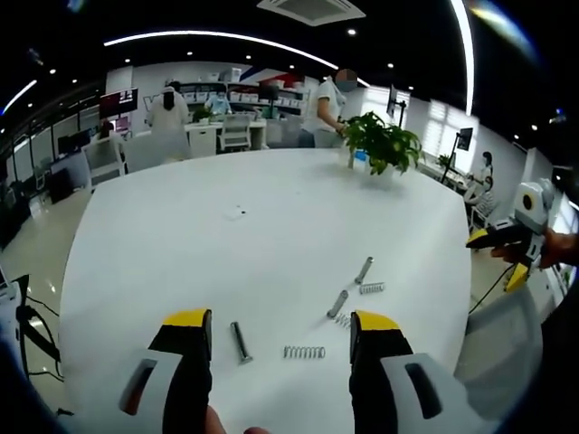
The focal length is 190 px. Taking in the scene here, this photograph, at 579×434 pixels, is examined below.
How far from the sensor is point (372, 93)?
4526 mm

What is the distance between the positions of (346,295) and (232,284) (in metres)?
0.178

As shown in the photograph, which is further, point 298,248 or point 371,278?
point 298,248

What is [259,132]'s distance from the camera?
9.321ft

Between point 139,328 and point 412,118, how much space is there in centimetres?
626.9

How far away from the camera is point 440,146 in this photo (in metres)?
3.510

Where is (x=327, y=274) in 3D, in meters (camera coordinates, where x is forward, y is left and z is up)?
(0.334, -0.078, -0.088)

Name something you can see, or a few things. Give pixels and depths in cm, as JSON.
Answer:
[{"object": "spring", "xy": [304, 351], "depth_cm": 21.1}]

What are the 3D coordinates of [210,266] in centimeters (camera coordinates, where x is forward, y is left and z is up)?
(31.6, 13.2, -7.2)

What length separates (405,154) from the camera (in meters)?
0.653

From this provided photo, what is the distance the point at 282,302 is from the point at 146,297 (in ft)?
0.736

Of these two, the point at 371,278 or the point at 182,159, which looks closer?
the point at 371,278

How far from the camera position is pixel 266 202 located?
535mm

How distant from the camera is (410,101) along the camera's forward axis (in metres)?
3.805

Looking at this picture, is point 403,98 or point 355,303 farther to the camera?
point 403,98

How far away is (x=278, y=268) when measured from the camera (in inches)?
13.09

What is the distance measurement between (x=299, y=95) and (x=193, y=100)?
3284mm

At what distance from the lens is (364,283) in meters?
0.320
